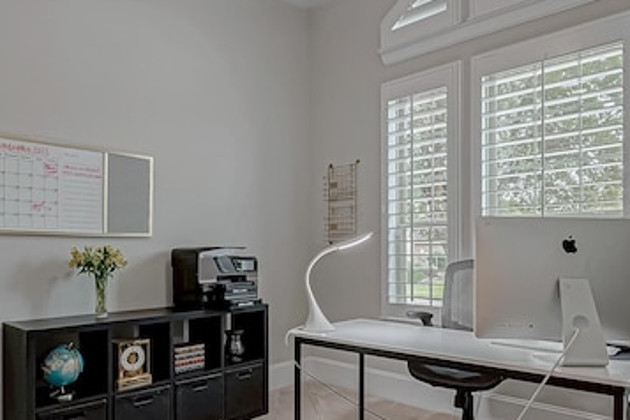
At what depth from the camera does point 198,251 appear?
3294mm

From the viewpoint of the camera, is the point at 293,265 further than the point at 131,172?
Yes

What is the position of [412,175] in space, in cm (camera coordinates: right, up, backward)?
(72, 24, -358)

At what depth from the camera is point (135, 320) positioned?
2769 millimetres

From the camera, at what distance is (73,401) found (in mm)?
2523

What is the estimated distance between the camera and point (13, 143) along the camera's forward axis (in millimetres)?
2796

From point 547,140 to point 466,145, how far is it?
55cm

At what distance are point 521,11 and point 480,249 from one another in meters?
2.00

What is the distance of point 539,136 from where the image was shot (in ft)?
9.57

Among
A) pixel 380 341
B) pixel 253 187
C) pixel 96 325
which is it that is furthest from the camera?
pixel 253 187

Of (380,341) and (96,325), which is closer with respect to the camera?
(380,341)

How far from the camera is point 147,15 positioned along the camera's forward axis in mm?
3427

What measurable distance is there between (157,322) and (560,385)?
7.14 feet

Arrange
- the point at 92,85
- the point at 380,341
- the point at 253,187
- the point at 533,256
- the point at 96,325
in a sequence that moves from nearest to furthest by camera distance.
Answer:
the point at 533,256 < the point at 380,341 < the point at 96,325 < the point at 92,85 < the point at 253,187

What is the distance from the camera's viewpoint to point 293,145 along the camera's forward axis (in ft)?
14.0

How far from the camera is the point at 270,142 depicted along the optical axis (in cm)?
410

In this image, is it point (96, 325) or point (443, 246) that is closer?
point (96, 325)

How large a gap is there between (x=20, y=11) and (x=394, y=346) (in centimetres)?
268

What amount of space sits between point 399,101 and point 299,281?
1.69m

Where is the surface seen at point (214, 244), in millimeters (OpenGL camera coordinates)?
(-729, -268, -3681)

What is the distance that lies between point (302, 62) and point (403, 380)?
278cm

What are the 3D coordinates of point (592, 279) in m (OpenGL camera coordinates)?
(1.00, -0.25, -1.68)

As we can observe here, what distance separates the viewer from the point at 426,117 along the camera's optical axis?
139 inches
